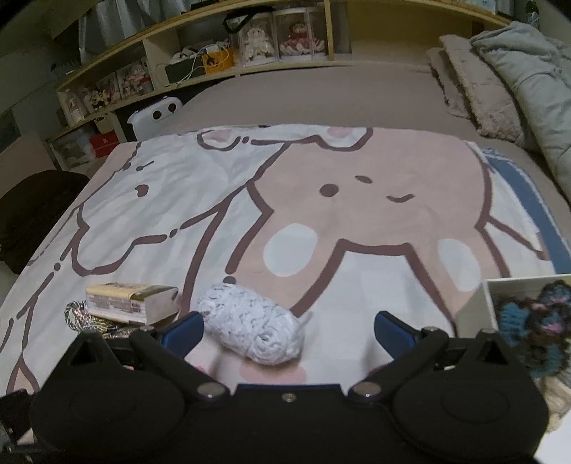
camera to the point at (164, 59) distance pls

831mm

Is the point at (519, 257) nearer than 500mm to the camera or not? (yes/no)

yes

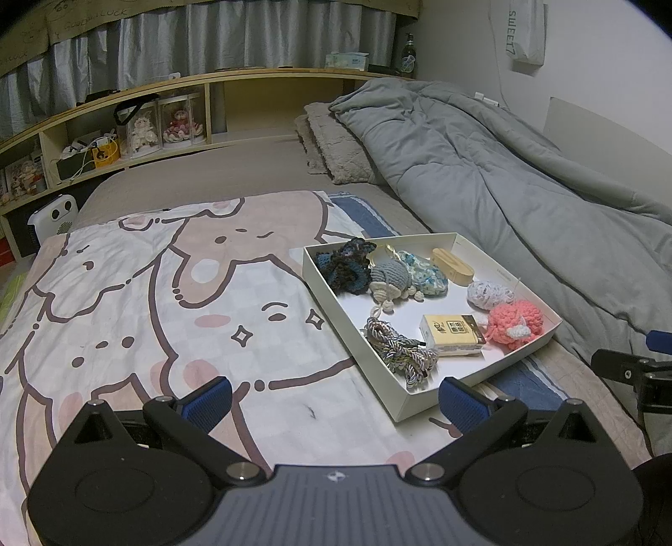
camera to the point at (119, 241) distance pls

529mm

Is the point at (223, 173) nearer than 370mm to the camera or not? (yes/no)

no

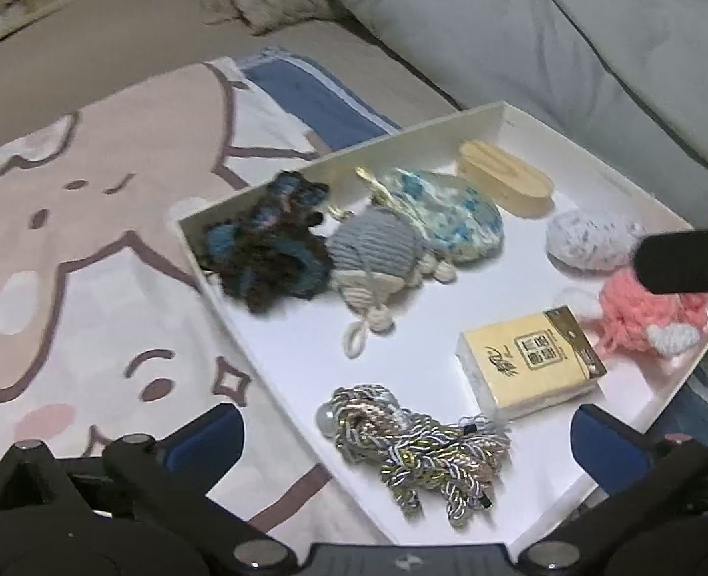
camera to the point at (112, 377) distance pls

302mm

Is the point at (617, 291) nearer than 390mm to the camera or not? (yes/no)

yes

